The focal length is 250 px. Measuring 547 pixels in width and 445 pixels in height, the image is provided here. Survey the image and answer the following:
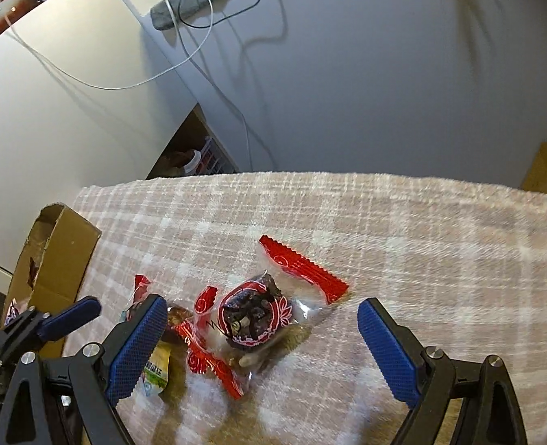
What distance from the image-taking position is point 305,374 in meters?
0.119

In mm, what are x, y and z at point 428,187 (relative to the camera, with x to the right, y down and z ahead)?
(106, -24, 147)

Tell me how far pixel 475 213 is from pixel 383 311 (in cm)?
9.9

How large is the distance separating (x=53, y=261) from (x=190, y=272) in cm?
18.3

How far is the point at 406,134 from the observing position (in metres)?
0.536

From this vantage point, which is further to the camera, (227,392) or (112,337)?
(227,392)

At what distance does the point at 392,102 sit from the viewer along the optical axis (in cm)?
47.6

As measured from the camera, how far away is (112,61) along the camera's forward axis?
1.273 ft

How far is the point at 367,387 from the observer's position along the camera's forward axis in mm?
104

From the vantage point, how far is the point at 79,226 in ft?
0.777

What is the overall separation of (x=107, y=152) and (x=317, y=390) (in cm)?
55.6

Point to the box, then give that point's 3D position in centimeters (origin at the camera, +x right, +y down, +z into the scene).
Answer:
[56,266], at (-24.4, 4.7, 20.1)

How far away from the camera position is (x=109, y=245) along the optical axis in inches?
9.64

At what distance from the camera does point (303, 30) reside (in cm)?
39.6

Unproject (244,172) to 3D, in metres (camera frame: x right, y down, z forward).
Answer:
(-0.108, -0.188, 0.918)

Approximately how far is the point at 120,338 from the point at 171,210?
6.75 inches

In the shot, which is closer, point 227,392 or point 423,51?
point 227,392

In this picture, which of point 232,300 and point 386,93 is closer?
point 232,300
